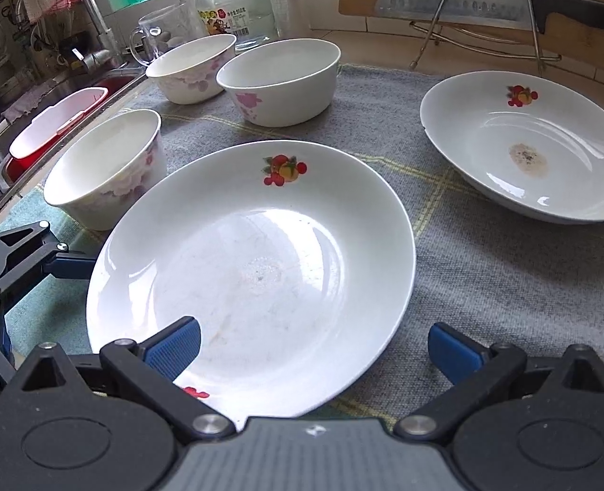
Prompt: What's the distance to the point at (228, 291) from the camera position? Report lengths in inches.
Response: Close to 7.5 inches.

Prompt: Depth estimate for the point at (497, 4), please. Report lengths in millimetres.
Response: Depth: 238 millimetres.

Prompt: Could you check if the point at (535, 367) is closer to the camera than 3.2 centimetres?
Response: no

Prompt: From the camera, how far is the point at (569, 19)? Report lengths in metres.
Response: Close to 0.204 metres.

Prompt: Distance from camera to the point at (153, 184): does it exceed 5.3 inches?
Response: yes

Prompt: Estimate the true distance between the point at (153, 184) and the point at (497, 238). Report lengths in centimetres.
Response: Close to 23.4 centimetres.

